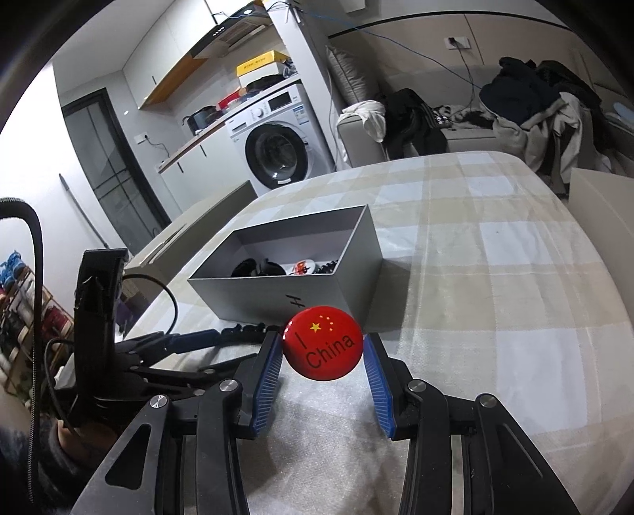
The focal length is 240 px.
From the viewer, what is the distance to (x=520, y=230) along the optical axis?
0.198 m

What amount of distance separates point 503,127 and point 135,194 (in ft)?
9.277

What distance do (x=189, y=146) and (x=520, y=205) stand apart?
2.225 m

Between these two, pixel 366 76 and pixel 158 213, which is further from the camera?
pixel 158 213

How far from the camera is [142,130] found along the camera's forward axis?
163.0cm

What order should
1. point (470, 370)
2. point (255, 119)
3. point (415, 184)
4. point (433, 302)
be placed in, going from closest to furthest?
point (470, 370), point (433, 302), point (415, 184), point (255, 119)

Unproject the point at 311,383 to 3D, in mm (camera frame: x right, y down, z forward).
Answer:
(-10, 80, 168)

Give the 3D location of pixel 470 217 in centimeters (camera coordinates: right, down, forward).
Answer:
(17.4, -6.8, 24.7)

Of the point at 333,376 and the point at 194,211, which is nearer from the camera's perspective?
the point at 333,376

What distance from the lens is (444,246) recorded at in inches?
9.01

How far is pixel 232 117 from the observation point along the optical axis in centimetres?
130.0

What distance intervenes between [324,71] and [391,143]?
618 mm

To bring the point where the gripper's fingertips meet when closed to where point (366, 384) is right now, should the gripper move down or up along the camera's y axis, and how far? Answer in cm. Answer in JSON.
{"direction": "down", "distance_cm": 3.8}

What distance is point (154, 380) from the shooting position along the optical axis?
128mm

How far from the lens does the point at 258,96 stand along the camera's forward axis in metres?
1.179

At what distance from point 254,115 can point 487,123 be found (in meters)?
1.314

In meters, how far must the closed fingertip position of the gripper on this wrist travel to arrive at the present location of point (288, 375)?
0.074

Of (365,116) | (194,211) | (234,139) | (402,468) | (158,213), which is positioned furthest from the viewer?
(158,213)

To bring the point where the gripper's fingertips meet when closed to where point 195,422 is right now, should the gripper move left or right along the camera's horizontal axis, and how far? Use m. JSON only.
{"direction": "left", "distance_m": 0.042}

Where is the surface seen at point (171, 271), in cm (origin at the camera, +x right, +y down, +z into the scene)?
(-36.8, -0.9, 50.4)

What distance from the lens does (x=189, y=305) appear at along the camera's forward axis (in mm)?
329

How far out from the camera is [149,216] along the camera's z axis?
1.920 metres

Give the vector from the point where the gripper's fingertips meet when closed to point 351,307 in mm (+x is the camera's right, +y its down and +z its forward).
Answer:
(18, -13, 43)

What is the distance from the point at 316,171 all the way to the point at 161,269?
1.150 meters

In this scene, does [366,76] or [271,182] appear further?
[271,182]

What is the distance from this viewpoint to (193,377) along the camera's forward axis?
135 millimetres

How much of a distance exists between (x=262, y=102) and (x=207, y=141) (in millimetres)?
669
